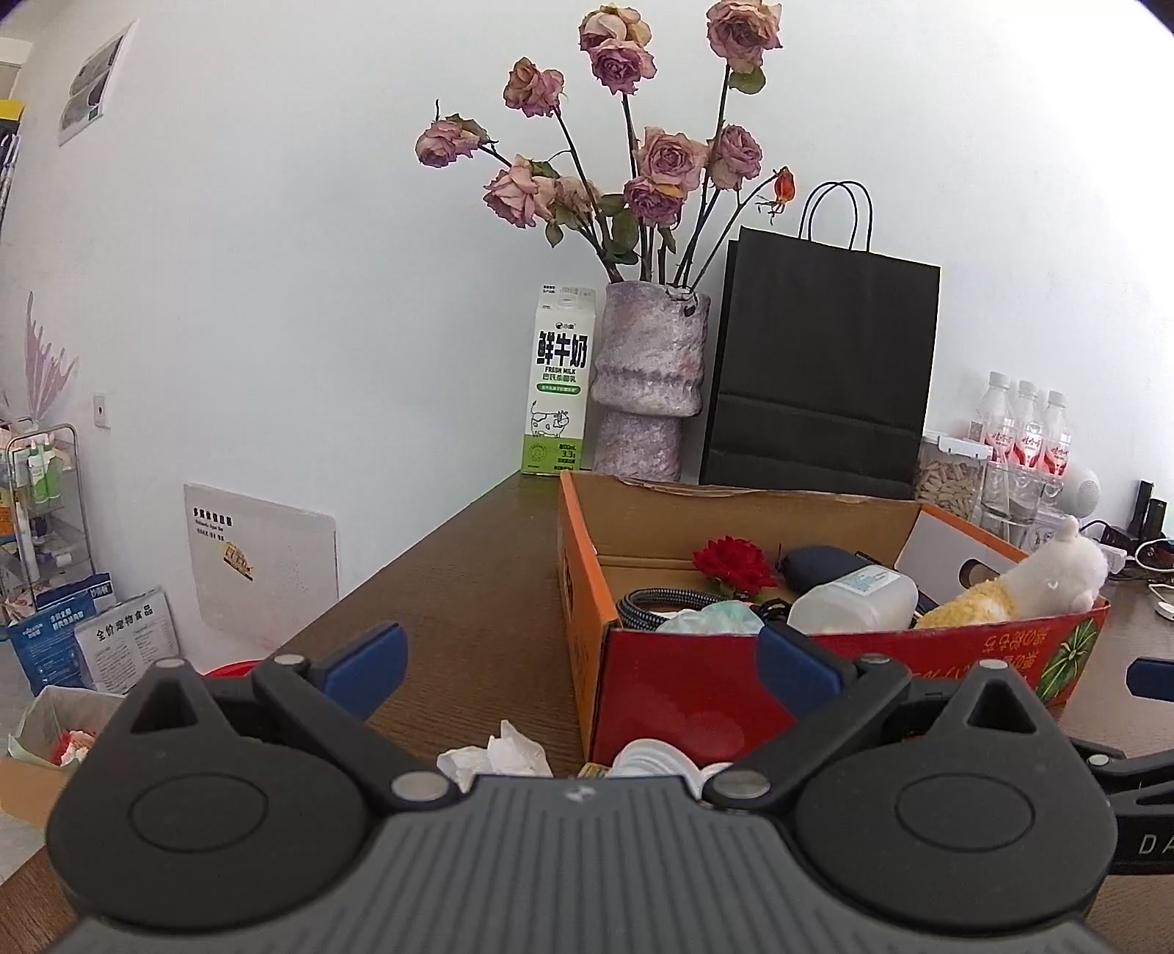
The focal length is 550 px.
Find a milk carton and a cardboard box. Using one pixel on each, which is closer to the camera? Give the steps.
Milk carton: at (564, 323), depth ≈ 62.8 cm
Cardboard box: at (695, 693), depth ≈ 18.4 cm
Depths: 18.4 < 62.8
Answer: cardboard box
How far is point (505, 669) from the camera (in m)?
0.269
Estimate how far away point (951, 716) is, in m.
0.068
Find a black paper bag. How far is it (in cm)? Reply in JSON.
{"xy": [825, 346], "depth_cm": 56.5}
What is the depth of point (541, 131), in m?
0.659
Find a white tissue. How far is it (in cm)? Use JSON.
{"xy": [511, 753], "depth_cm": 17.8}
